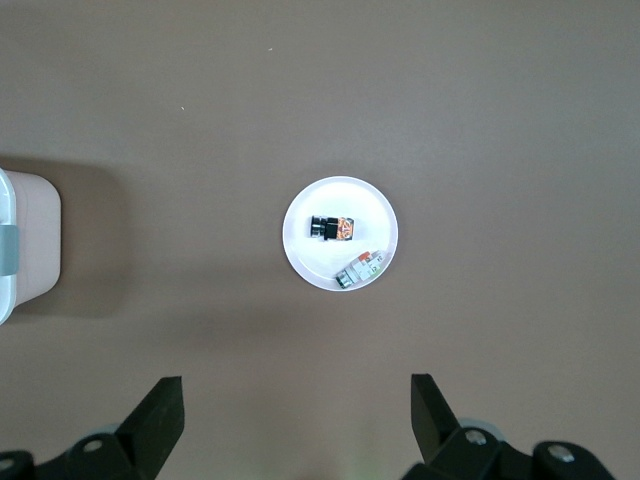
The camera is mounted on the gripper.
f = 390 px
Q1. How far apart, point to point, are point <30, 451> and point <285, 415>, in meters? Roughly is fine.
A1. Point <285, 415> lies at a distance from point <30, 451> of about 0.46 meters.

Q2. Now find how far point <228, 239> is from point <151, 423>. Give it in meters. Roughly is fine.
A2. Measured point to point, point <151, 423> and point <228, 239> are 0.53 meters apart.

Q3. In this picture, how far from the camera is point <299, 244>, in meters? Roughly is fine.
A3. Point <299, 244> has a depth from the camera of 0.64 meters.

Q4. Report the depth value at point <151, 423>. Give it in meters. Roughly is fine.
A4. The photo places point <151, 423> at a depth of 0.12 meters.

